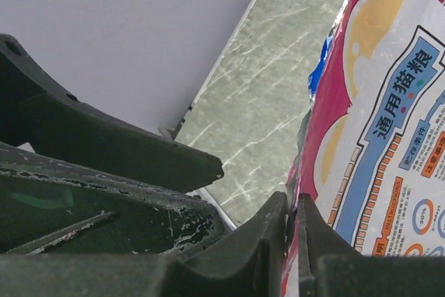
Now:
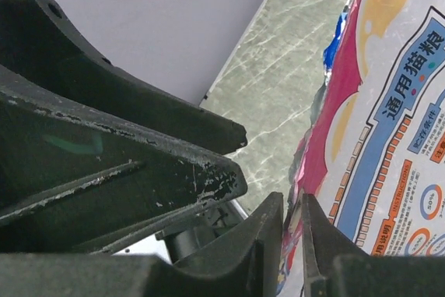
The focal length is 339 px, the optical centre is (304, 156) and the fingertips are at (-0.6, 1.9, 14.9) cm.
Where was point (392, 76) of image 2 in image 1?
[382, 96]
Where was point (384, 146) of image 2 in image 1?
[375, 166]
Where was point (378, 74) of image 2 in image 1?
[367, 95]
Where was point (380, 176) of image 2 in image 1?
[372, 195]
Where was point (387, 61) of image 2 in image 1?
[376, 81]
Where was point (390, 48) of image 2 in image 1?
[379, 68]
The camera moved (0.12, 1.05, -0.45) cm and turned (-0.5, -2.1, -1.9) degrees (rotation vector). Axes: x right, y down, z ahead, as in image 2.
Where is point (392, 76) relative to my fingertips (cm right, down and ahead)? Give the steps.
Match in image 1: (382, 96)
Lens distortion: small
Corrected for the turn = (382, 96) rotated by (0.5, 2.1, 1.9) degrees = (397, 95)
Shift in y = 95 − 76 = 19 px
Pixels from centre = 95 − 156 = -61 px
Depth = (focal length × move down − pixels from centre × move ahead) / shift = (339 × 1.05 − (-61) × (-0.45)) / 19 = (355.95 − 27.45) / 19 = 328.5 / 19 = 17.3 cm
Right of the camera = (x − centre x) × depth / focal length = (392 − 304) × 17.3 / 339 = 4.5 cm
Down from the camera = (y − centre y) × depth / focal length = (76 − 156) × 17.3 / 339 = -4.1 cm
Offset = (right, down, depth) − fingertips = (4.5, -4.1, 17.3) − (-0.6, 1.9, 14.9) = (5.1, -6.0, 2.4) cm
Between the fingers? no
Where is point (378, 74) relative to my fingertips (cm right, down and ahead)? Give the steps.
Match in image 1: (367, 95)
Lens distortion: small
Corrected for the turn = (367, 95) rotated by (0.5, 2.1, 1.9) degrees = (382, 94)
Shift in y = 94 − 74 = 20 px
Pixels from centre = 94 − 156 = -62 px
Depth = (focal length × move down − pixels from centre × move ahead) / shift = (339 × 1.05 − (-62) × (-0.45)) / 20 = (355.95 − 27.9) / 20 = 328.05 / 20 = 16.4 cm
Right of the camera = (x − centre x) × depth / focal length = (378 − 304) × 16.4 / 339 = 3.6 cm
Down from the camera = (y − centre y) × depth / focal length = (74 − 156) × 16.4 / 339 = -4.0 cm
Offset = (right, down, depth) − fingertips = (3.6, -4.0, 16.4) − (-0.6, 1.9, 14.9) = (4.2, -5.9, 1.5) cm
Between the fingers? no
